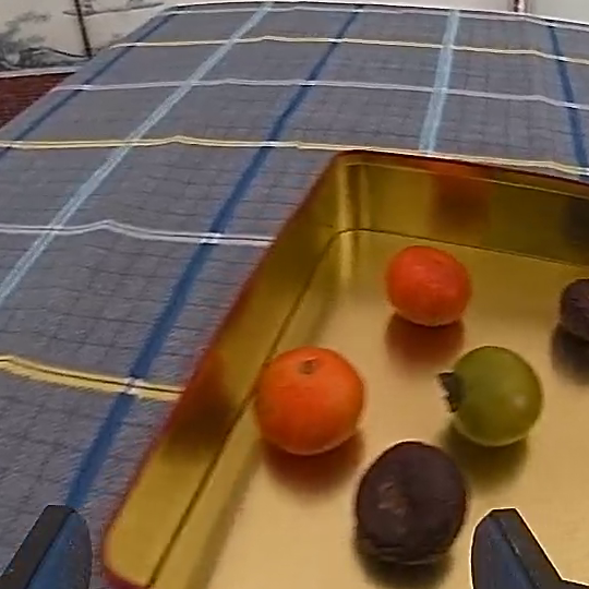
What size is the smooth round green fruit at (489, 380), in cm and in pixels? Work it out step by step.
True size ≈ 3.6 cm
Edge pixels: (479, 347), (509, 443)
Size in pixels = √((509 - 479)² + (443 - 347)²) = 101 px
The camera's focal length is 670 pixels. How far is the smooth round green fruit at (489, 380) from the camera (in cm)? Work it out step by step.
Depth = focal length × true size / size in pixels = 670 × 3.6 / 101 = 23.9 cm
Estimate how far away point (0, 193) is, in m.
0.428
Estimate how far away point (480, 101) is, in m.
0.465
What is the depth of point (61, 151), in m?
0.463
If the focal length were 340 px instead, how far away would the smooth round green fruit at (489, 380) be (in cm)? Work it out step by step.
Depth = focal length × true size / size in pixels = 340 × 3.6 / 101 = 12.1 cm
